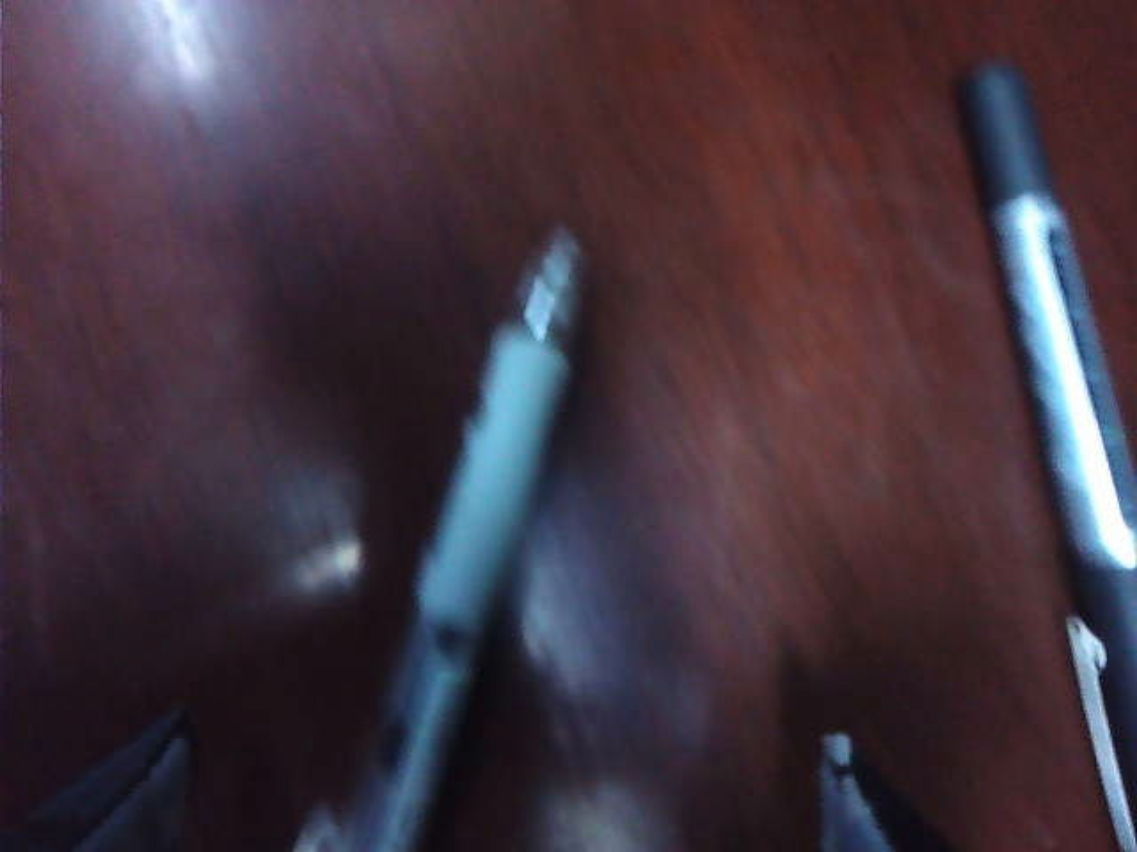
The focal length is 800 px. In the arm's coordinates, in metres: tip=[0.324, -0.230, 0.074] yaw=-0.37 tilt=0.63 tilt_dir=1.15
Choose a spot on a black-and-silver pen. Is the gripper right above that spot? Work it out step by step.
Black-and-silver pen: pixel (1075, 403)
Going straight down, the gripper lands at: (513, 707)
Gap right in the image ≈ 0.084 m
Gap up in the image ≈ 0.048 m
Image right, in the arm's axes = (cos(yaw), sin(yaw)) = (cos(-0.37), sin(-0.37)) = (0.932, -0.362)
Image up, in the arm's axes = (-sin(yaw), cos(yaw)) = (0.362, 0.932)
Move = gap right · image right + gap up · image up = 0.084 · (0.932, -0.362) + 0.048 · (0.362, 0.932) = (0.096, 0.014) m
Target = tip + move = (0.324, -0.230) + (0.096, 0.014) = (0.420, -0.216) m
Length of the move = √(0.096² + 0.014²) = 0.097 m
Lined up (within 0.02 m)? 0.097 ≥ 0.02, so no
